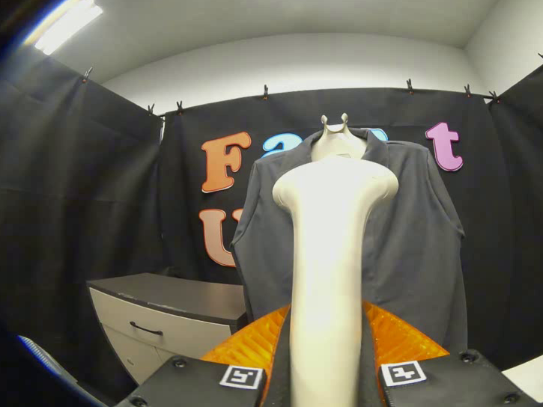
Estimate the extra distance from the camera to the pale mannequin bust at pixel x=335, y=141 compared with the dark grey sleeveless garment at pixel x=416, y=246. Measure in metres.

approximately 0.129 meters

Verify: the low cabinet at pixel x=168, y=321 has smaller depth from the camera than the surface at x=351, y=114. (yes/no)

yes

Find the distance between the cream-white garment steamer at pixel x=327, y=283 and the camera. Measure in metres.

approximately 0.107 meters

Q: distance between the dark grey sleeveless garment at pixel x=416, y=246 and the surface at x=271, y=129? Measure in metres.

approximately 1.008 meters

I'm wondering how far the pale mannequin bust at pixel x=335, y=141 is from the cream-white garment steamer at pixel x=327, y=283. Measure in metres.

approximately 0.454 meters

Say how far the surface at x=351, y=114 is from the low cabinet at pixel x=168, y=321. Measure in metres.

approximately 1.201 meters

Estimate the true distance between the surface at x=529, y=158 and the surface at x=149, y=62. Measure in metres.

approximately 3.579 meters

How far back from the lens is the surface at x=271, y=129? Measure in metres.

approximately 1.194 meters

